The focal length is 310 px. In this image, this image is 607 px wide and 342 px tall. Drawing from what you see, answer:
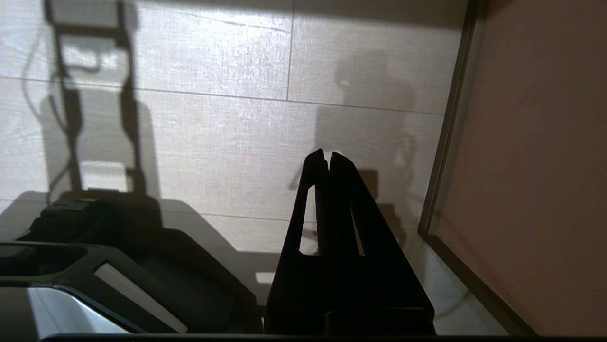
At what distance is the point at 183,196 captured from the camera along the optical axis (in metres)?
0.506

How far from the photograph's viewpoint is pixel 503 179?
0.349 meters

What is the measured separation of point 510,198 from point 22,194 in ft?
2.318

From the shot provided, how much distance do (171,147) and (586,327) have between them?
52.5cm

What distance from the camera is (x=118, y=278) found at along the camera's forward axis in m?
0.317

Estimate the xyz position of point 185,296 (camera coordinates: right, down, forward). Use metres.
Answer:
(-0.163, 0.172, 0.422)

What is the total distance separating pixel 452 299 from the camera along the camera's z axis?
0.564 m

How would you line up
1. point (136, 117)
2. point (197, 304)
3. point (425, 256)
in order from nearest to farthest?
point (197, 304) → point (136, 117) → point (425, 256)

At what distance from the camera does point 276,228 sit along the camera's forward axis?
0.524 m

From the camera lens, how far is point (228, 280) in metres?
0.546

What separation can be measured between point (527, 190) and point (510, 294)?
112 millimetres

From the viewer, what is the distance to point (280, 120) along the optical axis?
0.477 meters

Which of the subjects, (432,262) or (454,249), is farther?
(432,262)

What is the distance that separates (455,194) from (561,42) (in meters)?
0.221

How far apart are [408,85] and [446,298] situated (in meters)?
0.392

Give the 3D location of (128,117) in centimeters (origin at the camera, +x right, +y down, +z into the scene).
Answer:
(-27.1, -8.5, 47.1)

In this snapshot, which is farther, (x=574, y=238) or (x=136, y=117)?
(x=136, y=117)

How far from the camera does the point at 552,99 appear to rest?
11.47 inches

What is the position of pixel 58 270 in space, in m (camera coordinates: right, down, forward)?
(-0.254, 0.102, 0.315)

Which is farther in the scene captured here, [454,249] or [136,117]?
[136,117]

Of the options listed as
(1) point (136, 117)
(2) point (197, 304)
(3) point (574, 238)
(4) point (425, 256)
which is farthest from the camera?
(4) point (425, 256)

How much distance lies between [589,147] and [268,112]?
1.226 feet

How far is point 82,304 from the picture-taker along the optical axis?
27.2cm
